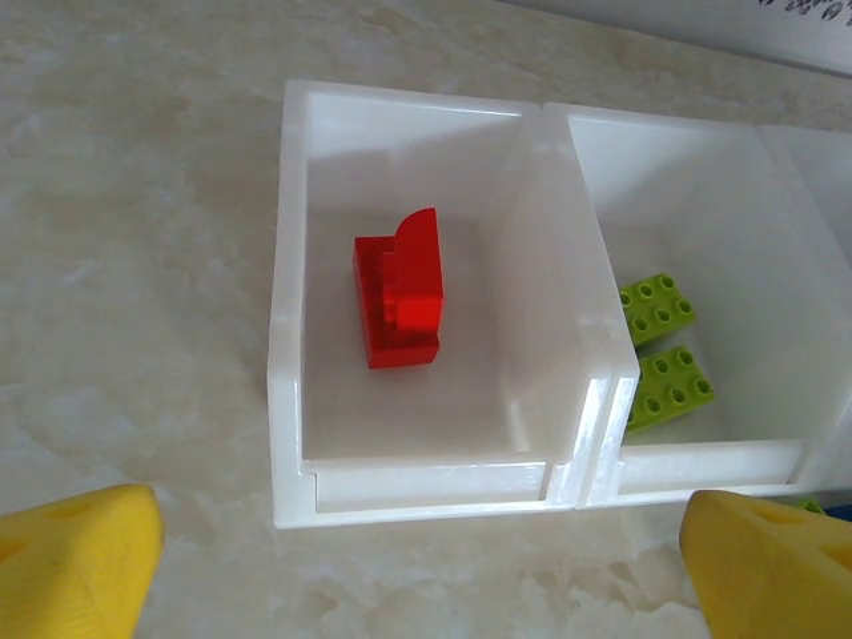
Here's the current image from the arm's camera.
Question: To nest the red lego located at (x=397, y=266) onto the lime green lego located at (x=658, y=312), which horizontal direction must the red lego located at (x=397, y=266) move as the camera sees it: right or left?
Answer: right

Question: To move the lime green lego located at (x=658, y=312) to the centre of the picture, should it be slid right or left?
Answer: left

